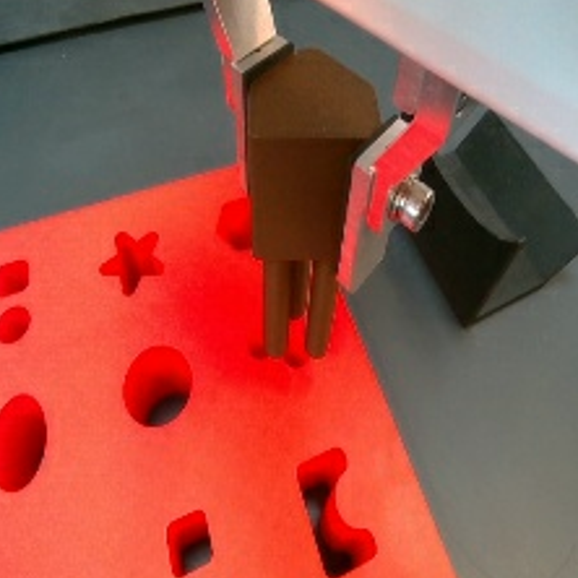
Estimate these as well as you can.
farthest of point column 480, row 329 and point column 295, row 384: point column 480, row 329
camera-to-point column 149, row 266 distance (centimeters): 26.7
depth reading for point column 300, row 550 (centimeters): 18.3
